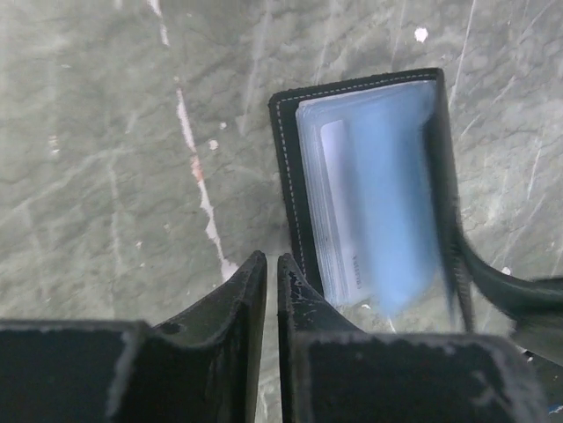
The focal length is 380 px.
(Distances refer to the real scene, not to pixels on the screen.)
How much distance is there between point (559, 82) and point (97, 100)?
24.3 cm

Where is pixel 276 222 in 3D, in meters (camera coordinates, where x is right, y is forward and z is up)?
(-0.002, 0.179, -0.005)

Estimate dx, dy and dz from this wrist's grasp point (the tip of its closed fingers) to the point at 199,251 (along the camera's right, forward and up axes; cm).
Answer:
(-3.3, 2.0, 0.1)

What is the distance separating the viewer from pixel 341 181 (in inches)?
6.80

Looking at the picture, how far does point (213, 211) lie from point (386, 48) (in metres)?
0.109

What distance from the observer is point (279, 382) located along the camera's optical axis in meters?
0.203

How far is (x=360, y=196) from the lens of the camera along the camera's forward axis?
178 millimetres

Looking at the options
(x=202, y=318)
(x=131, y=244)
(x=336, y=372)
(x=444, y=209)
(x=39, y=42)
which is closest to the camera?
(x=336, y=372)

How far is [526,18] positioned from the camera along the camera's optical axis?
0.646ft

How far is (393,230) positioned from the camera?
0.621 ft

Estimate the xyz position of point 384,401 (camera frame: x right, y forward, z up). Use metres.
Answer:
(0.008, 0.030, -0.015)

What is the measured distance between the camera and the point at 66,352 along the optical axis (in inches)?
1.29

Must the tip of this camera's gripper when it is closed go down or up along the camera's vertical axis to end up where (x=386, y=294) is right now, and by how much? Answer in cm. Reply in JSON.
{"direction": "down", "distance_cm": 2.7}

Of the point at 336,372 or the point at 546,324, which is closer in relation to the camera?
the point at 336,372

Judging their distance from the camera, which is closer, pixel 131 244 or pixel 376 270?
pixel 131 244

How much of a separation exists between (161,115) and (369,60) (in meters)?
0.096

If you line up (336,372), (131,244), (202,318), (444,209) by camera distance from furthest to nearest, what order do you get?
1. (444,209)
2. (131,244)
3. (202,318)
4. (336,372)

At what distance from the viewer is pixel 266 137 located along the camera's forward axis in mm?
167

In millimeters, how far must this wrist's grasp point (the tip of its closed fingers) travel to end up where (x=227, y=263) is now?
34

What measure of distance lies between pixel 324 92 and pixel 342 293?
0.317ft

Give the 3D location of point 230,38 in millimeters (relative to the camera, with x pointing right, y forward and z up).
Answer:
(-20, 152, 69)

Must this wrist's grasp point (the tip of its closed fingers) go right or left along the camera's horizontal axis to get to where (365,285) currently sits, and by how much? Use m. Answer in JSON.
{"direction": "right", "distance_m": 0.047}

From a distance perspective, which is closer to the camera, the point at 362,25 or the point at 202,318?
the point at 202,318

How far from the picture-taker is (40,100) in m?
0.136

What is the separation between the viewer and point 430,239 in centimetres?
19.9

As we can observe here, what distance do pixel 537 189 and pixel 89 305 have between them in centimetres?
25.7

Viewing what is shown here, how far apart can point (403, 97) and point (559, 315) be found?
11.1 cm
